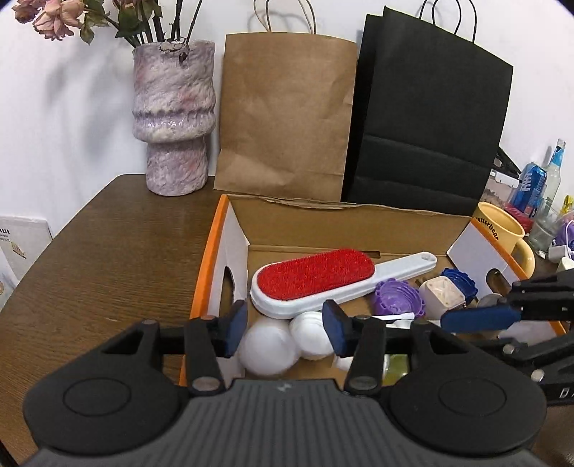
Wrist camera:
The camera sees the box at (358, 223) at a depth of 29.9 centimeters.
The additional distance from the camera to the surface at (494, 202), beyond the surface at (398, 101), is 9.2 centimeters.
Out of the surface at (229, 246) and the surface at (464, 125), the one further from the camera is the surface at (464, 125).
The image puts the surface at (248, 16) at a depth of 32.2 centimeters.
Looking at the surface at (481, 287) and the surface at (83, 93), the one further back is the surface at (83, 93).
